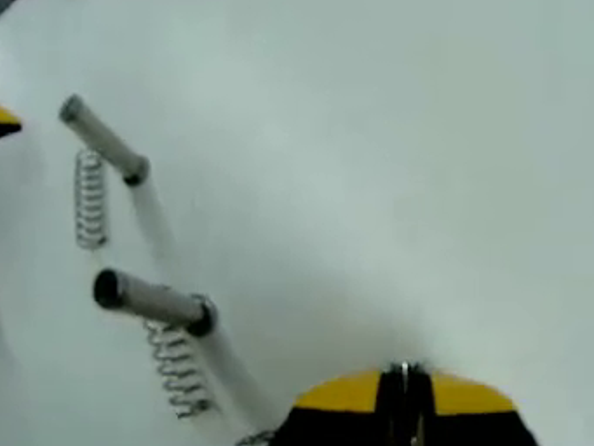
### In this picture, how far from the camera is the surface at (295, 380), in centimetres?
about 12.7 centimetres

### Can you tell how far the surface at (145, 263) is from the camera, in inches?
about 6.2 inches

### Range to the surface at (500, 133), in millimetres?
about 140 millimetres

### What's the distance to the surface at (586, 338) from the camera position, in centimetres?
about 10.4 centimetres

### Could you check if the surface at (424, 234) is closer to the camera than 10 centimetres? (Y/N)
N

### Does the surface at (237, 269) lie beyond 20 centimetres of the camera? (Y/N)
N

